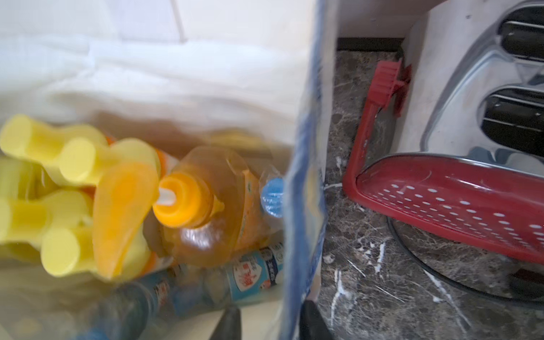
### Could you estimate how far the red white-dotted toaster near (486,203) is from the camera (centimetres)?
17.8 centimetres

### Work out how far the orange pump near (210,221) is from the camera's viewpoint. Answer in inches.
7.1 inches

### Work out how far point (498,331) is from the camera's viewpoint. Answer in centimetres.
30.0 centimetres

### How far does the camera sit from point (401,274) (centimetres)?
32.8 centimetres

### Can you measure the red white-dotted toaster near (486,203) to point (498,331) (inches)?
9.6 inches

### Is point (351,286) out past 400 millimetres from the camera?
no

